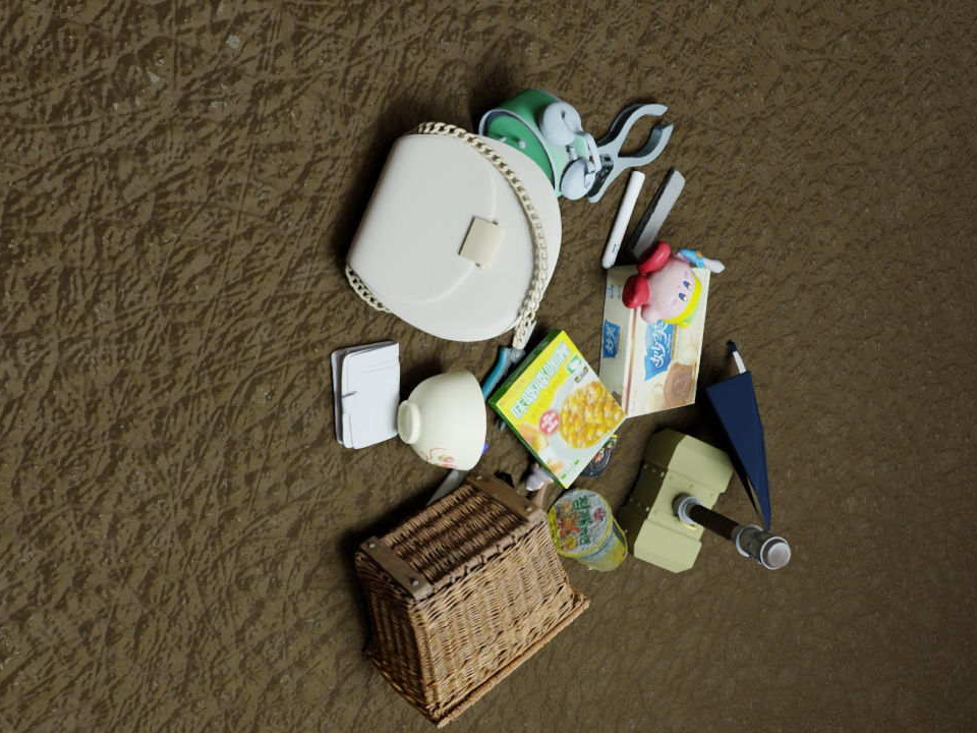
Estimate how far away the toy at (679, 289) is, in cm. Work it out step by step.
Edges: (691, 249), (646, 322)
Physical size ≈ 11.2 cm
Size in pixels = sqrt((691 - 646)^2 + (322 - 249)^2) = 86 px
Focal length ≈ 930 px
Distance from the camera = focal length * physical size / size in pixels = 930 * 11.2 / 86 = 121.1 cm
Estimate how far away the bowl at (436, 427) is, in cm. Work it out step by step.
Edges: (452, 371), (452, 469)
Physical size ≈ 11.3 cm
Size in pixels = 469 - 371 = 98 px
Distance from the camera = focal length * physical size / size in pixels = 930 * 11.3 / 98 = 107.2 cm
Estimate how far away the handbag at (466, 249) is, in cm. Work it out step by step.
Edges: (498, 140), (423, 332)
Physical size ≈ 22.0 cm
Size in pixels = sqrt((498 - 423)^2 + (332 - 140)^2) = 206 px
Distance from the camera = focal length * physical size / size in pixels = 930 * 22.0 / 206 = 99.3 cm
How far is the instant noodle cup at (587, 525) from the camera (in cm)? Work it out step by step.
Edges: (589, 490), (589, 568)
Physical size ≈ 11.1 cm
Size in pixels = 568 - 490 = 78 px
Distance from the camera = focal length * physical size / size in pixels = 930 * 11.1 / 78 = 132.3 cm
